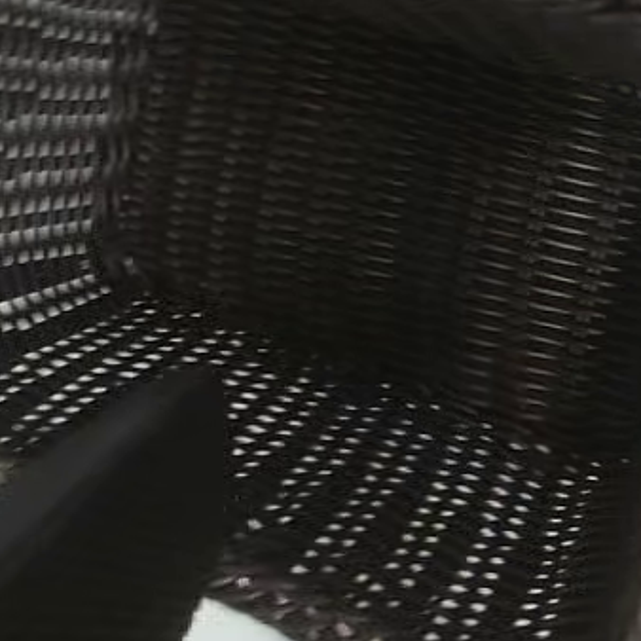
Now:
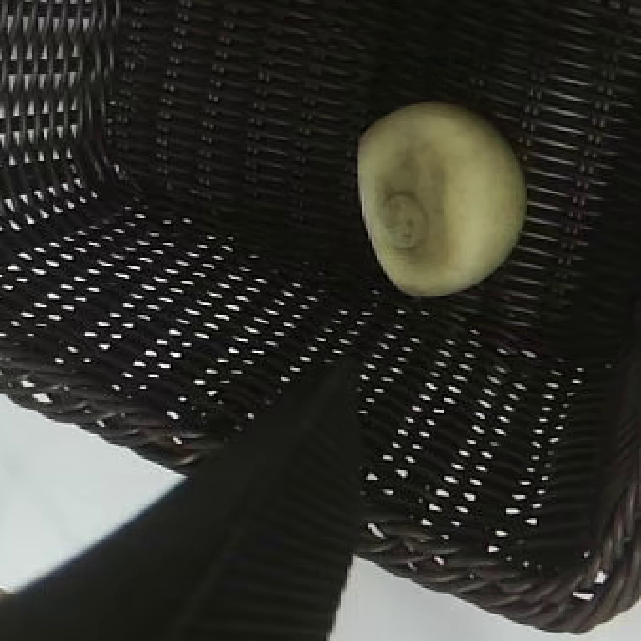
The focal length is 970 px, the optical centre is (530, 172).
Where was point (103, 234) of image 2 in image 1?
[111, 331]
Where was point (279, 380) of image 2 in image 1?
[281, 483]
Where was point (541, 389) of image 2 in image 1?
[554, 487]
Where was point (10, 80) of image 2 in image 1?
[24, 178]
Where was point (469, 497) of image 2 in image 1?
[478, 608]
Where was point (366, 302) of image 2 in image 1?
[376, 397]
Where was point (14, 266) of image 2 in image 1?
[20, 367]
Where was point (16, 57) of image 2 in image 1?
[31, 155]
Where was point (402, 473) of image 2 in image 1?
[409, 582]
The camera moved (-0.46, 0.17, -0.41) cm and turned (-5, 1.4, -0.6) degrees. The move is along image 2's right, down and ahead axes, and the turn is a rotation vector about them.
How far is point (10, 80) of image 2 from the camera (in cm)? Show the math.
Same point in image 1: (24, 178)
Lens distortion: too large to triangulate
Depth by eye ≈ 37.6 cm
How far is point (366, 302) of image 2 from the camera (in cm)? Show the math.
Same point in image 1: (376, 397)
Lens distortion: small
With the camera's turn undone = (376, 397) rotated by (5, -1.4, 0.6) degrees = (352, 308)
Parallax in x = 352 - 366 = -14 px
Pixels from centre = 352 - 530 = -178 px
Depth = (focal length · move right - pixels from centre · move ahead) / parallax = (970 · (-0.46) - (-178) · (-0.41)) / (-14) = (-446.2 - 72.98) / (-14) = -519.18 / (-14) = 37.1 cm
